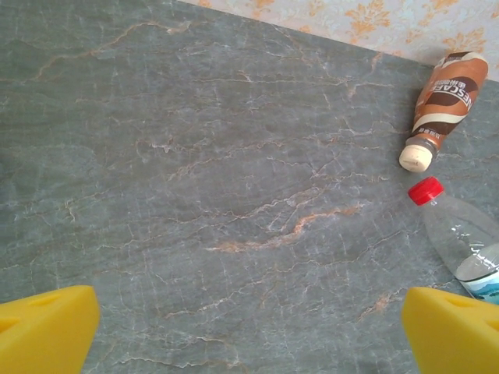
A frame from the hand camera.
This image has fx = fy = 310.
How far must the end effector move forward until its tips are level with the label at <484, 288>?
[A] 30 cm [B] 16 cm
B

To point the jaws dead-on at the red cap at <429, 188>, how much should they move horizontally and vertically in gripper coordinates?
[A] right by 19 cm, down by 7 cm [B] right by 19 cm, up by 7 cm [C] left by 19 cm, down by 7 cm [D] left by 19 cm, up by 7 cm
A

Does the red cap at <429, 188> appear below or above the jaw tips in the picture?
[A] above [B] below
A

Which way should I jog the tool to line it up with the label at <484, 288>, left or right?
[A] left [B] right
B

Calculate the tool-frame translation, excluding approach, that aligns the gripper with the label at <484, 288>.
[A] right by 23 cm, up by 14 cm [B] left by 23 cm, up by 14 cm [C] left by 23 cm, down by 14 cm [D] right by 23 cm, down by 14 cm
D

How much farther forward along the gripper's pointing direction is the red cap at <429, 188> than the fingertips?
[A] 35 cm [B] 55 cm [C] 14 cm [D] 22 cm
D

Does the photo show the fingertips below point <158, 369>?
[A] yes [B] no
B

